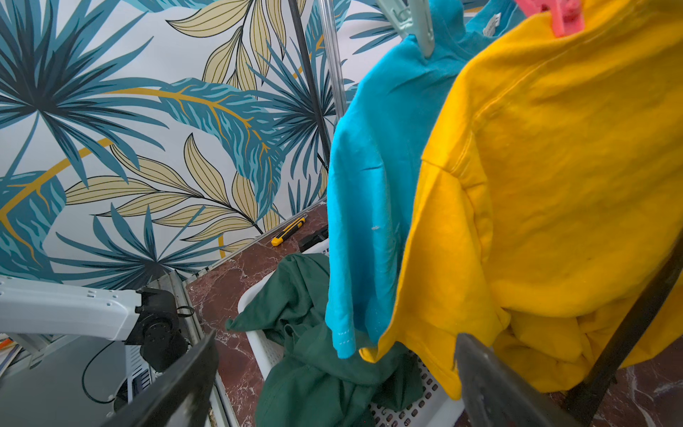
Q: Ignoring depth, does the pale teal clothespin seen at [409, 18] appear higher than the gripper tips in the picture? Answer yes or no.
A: Yes.
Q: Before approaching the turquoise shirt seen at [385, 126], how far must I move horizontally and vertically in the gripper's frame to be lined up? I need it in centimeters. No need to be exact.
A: The sideways and vertical offset from the gripper's axis to the turquoise shirt seen at [385, 126] is 3 centimeters to the right and 6 centimeters up.
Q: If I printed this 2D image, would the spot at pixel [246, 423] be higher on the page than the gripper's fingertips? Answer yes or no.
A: No.
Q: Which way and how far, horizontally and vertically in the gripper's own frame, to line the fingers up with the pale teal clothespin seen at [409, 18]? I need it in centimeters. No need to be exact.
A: Shift 5 centimeters to the right and 12 centimeters up.
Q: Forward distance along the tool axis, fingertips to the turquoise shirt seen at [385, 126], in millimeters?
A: 111 millimeters forward.
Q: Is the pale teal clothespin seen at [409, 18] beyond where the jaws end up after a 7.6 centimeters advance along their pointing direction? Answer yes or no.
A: Yes
